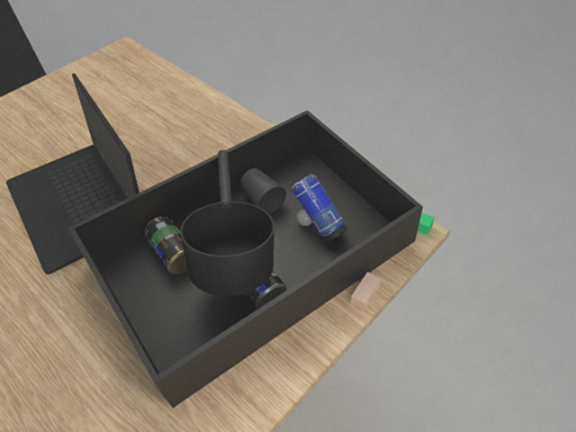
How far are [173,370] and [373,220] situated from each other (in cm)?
55.3

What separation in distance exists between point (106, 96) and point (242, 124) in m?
0.438

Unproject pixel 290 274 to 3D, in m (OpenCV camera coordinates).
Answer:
(0.006, 0.126, 1.045)

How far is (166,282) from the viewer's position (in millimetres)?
1056

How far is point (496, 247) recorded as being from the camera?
2.133m

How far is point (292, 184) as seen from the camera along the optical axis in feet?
3.983

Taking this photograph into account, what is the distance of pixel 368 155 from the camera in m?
2.554

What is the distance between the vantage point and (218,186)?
1.181 m

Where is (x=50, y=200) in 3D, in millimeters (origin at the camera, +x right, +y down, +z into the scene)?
(-568, -38, 1217)

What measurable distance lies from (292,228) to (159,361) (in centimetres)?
39.8

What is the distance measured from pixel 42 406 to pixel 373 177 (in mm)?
780

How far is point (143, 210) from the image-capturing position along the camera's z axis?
42.91 inches

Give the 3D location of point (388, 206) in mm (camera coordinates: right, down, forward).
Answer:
(226, -21, 1088)

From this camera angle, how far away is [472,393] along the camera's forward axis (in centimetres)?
173.7

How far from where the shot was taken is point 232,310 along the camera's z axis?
1002 mm

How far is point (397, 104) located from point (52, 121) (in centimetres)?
192.7

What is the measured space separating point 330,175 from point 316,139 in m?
0.097

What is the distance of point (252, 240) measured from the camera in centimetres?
101.8
